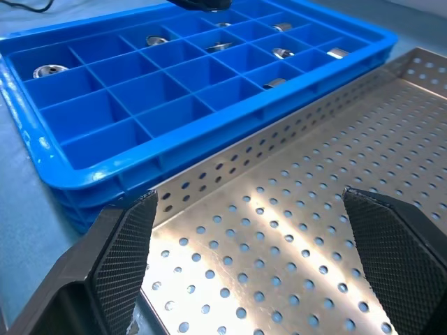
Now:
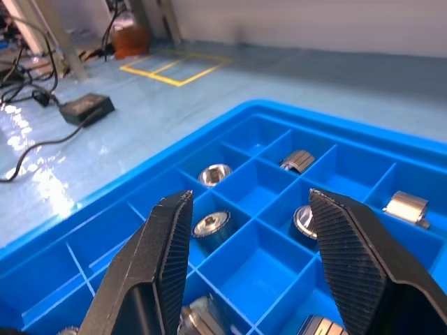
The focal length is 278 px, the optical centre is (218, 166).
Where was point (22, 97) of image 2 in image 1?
out of view
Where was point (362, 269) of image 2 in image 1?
on the gripper
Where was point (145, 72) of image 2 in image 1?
out of view
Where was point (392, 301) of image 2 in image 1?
on the gripper
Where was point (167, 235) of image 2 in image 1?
on the gripper
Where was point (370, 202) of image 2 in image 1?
[319, 49]
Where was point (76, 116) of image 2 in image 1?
out of view
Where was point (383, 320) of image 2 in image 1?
on the gripper
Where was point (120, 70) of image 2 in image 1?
out of view
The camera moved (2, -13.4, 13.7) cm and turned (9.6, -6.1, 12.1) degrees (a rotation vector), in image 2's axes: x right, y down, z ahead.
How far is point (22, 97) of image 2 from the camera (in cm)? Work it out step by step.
Match in image 1: out of view, so can't triangulate
Depth ≈ 68.9 cm
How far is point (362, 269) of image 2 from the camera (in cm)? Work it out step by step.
Match in image 1: it moves with the camera, so can't triangulate
Depth ≈ 6.8 cm
